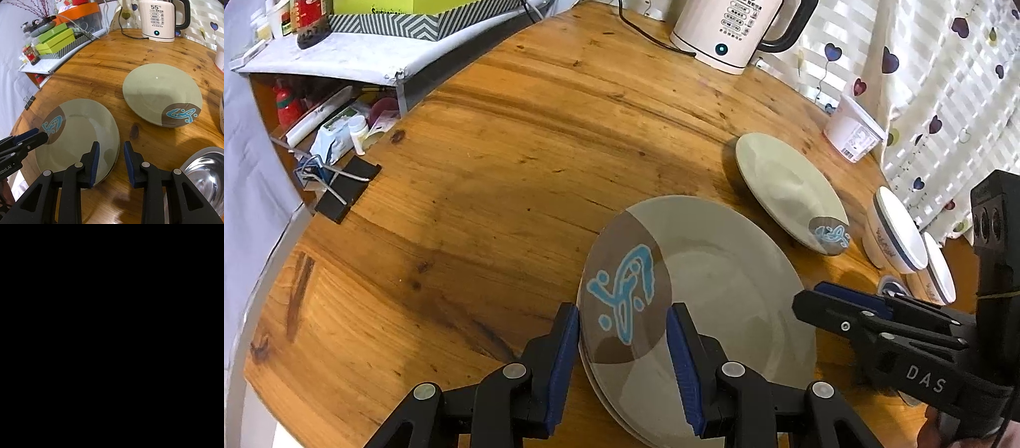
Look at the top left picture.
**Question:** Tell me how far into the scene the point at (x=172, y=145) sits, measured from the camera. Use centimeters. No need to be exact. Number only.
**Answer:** 13

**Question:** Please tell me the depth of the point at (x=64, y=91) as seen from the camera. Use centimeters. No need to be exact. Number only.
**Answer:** 25

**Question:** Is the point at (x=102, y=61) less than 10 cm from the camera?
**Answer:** No

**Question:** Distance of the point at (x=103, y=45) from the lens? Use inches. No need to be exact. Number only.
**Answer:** 14

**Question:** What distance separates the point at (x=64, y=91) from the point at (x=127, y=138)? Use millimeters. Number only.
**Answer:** 194

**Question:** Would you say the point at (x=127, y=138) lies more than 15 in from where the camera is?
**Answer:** No

